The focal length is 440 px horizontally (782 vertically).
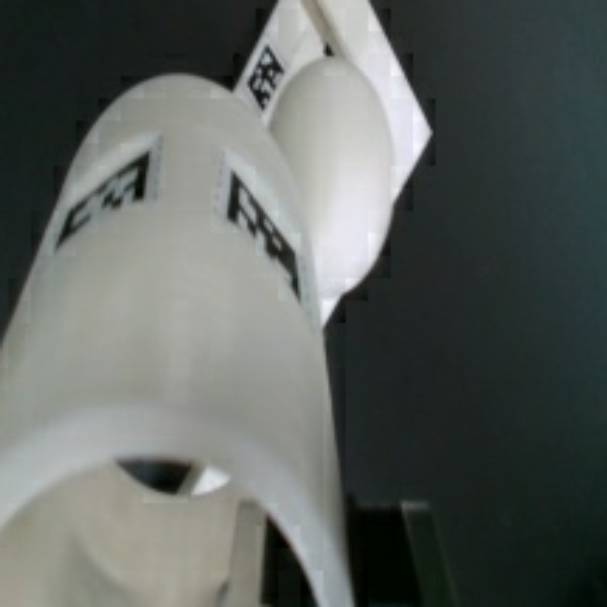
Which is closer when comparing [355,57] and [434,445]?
[355,57]

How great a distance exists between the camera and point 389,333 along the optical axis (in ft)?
1.155

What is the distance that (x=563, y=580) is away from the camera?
0.419m

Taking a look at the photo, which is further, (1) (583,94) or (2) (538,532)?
(2) (538,532)

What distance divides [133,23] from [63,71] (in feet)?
0.160

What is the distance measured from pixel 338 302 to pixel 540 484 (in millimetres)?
213

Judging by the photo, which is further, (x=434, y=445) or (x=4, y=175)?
(x=434, y=445)

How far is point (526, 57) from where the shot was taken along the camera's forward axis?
0.330 meters

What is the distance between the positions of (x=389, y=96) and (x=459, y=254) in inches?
4.05

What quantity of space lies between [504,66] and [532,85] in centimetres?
2.5

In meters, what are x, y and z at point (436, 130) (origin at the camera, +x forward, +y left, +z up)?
(0.330, -0.099, 0.072)

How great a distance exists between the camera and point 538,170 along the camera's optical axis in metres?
0.346

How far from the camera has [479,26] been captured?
1.055 feet

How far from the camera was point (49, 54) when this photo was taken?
0.287 metres

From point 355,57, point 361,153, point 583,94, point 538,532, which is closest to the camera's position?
point 361,153

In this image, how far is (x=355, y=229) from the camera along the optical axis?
0.181 m

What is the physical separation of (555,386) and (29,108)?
420 mm

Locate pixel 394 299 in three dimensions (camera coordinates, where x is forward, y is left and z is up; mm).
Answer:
(348, -72, 2)

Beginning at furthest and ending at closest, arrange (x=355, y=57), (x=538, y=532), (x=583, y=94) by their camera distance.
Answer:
(x=538, y=532), (x=583, y=94), (x=355, y=57)

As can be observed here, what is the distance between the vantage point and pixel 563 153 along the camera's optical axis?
0.347 m

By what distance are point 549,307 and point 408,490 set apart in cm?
14.4

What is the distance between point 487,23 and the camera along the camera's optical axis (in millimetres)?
322

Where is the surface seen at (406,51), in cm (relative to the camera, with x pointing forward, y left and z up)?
(31.7, -7.3, 10.1)
